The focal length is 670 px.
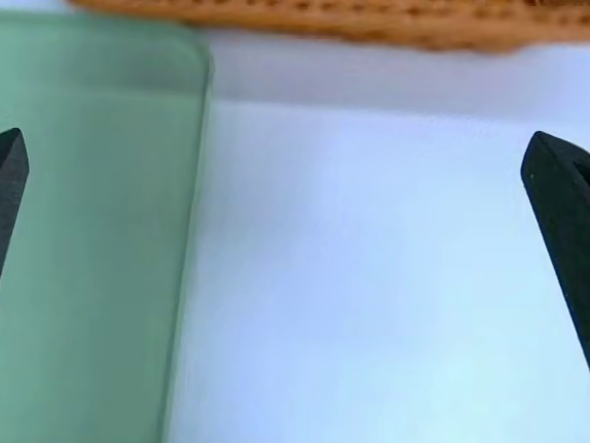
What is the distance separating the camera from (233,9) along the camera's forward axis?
1.018 feet

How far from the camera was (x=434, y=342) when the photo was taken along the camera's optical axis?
0.362 meters

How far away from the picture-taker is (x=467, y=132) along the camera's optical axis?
389mm

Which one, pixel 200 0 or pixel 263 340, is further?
pixel 263 340

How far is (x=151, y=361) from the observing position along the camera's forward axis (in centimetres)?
35.3

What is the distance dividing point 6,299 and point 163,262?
0.089m

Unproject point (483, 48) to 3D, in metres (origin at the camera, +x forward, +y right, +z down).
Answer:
(0.400, 0.109, -0.101)

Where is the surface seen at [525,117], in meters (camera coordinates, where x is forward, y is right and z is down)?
(0.392, 0.128, -0.059)

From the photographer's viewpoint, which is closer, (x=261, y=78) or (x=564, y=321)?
(x=564, y=321)

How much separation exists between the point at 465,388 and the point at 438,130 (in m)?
0.140

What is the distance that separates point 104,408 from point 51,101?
179mm

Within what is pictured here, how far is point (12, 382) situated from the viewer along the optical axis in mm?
347

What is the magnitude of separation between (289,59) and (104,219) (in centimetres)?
14.4

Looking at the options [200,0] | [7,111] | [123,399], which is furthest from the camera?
[7,111]

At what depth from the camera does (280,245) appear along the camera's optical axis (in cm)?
37.1

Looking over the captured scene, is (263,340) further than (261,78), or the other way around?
(261,78)

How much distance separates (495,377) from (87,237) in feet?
0.750

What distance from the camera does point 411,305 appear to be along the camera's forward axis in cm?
36.6

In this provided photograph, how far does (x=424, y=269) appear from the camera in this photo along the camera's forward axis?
371 mm

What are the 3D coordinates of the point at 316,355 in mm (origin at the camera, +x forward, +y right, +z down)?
(358, 10, 70)

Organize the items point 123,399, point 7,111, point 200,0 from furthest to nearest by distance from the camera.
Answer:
point 7,111 > point 123,399 > point 200,0

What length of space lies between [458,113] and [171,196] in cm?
17.0

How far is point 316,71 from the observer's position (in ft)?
1.294
